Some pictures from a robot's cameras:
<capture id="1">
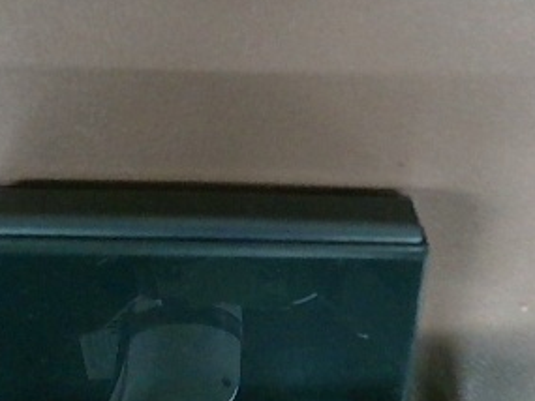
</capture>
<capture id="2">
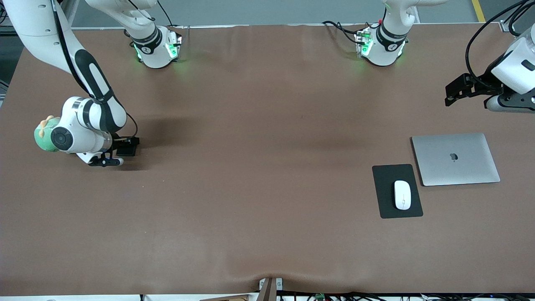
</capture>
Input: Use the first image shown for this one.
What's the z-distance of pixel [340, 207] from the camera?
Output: It's about 11.6 centimeters away.
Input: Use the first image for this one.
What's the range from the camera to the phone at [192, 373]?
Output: Roughly 12.1 centimeters from the viewpoint.
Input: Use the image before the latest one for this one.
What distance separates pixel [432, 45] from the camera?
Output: It's about 10.8 centimeters away.
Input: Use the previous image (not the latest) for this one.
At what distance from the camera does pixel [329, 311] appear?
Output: Roughly 11.5 centimeters.
